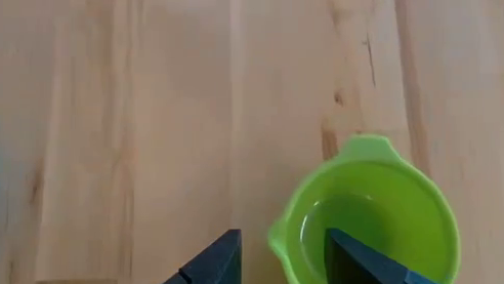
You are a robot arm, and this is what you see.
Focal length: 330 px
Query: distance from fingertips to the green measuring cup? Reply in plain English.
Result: That's about 53 mm.
